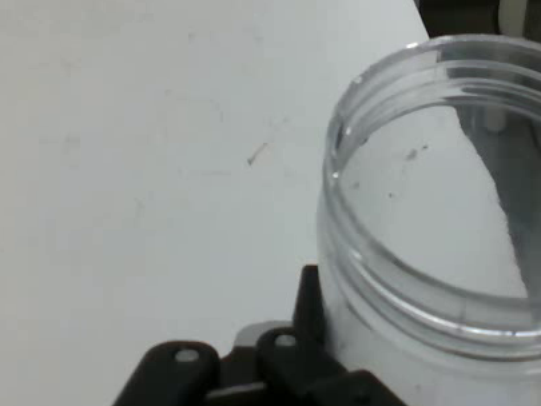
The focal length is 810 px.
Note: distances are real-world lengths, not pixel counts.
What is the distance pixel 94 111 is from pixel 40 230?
4.24 inches

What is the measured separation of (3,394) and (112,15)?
1.081 feet

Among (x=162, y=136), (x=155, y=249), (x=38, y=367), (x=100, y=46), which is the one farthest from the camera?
(x=100, y=46)

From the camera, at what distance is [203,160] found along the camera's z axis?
53.4 centimetres

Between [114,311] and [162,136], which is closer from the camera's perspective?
[114,311]

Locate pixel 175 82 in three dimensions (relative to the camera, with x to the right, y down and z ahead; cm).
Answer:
(-6.8, -8.7, 59.0)

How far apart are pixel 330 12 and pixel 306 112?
114 mm

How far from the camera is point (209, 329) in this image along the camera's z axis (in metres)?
0.447

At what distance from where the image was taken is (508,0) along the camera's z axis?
1133 millimetres

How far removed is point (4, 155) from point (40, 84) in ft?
0.237

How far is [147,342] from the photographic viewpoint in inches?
17.52

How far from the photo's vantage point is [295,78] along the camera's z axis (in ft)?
1.905

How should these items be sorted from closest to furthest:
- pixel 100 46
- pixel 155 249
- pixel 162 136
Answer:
pixel 155 249, pixel 162 136, pixel 100 46

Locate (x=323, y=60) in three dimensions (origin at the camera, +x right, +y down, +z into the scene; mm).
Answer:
(39, -104, 590)

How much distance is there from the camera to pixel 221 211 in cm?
50.3

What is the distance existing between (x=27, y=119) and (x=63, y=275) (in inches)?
5.76

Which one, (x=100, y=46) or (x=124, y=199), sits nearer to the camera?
(x=124, y=199)

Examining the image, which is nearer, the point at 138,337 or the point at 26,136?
the point at 138,337

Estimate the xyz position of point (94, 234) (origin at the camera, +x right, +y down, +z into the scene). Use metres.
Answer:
(-0.107, 0.019, 0.501)

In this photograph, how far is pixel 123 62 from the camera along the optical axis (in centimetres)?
61.0

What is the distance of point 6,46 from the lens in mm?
634

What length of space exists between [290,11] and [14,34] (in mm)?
214

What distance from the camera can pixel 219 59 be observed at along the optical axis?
1.976 feet
